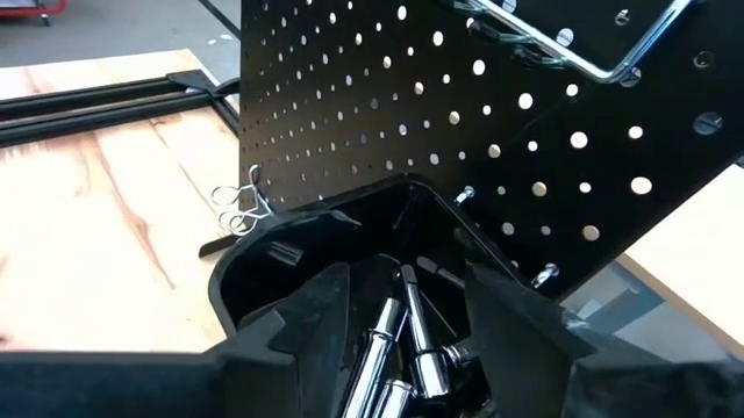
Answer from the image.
Align with the bin at (273, 273): left or right?
(1) right
(2) left
(2) left
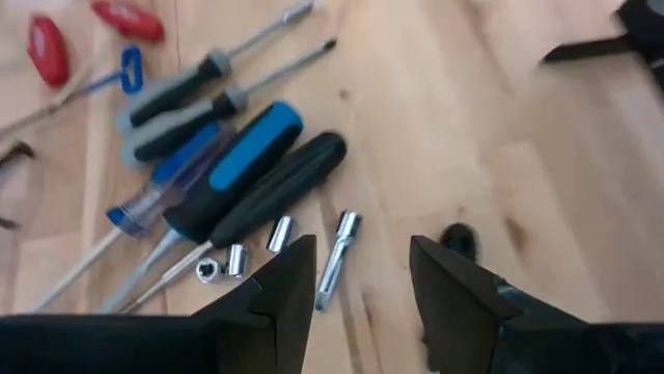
Align with the blue-handled screwdriver at (233, 165): left or right?
(1) right
(2) left
(2) left
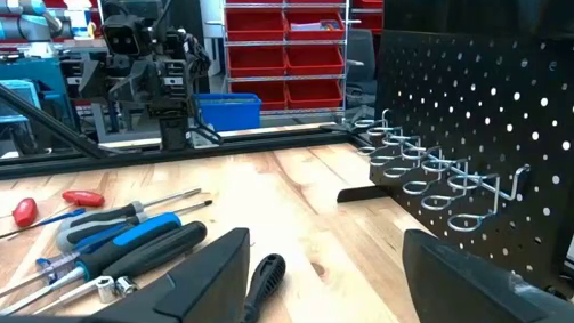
Align with the black-handled screwdriver at (264, 283): left or right?
(1) right
(2) left
(2) left
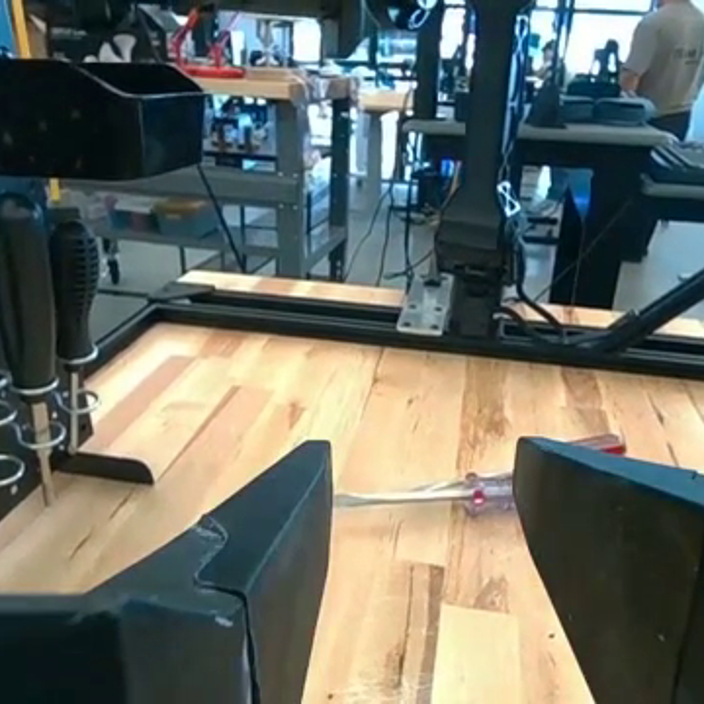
Align with the black bin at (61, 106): left or right?
(1) right
(2) left
(2) left
